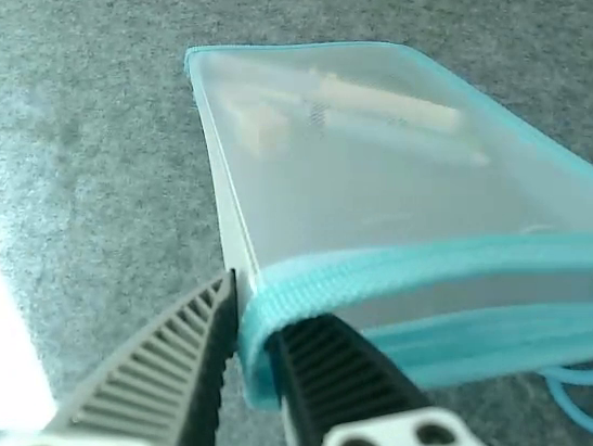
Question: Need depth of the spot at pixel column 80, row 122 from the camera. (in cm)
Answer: Around 25.4cm

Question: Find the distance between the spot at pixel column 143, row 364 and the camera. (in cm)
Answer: Around 9.4cm

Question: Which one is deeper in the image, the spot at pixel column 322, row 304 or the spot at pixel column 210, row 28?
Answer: The spot at pixel column 210, row 28

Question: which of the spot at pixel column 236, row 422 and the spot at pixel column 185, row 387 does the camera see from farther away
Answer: The spot at pixel column 236, row 422

